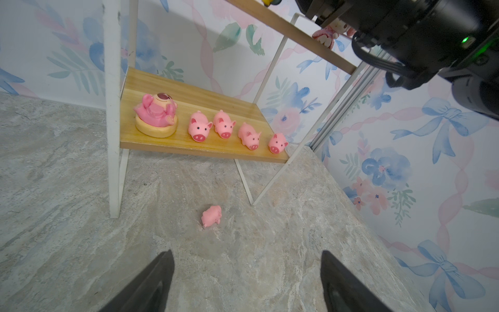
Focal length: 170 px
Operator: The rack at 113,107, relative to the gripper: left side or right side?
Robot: Left.
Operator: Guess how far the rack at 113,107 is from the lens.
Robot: Around 0.175 m.
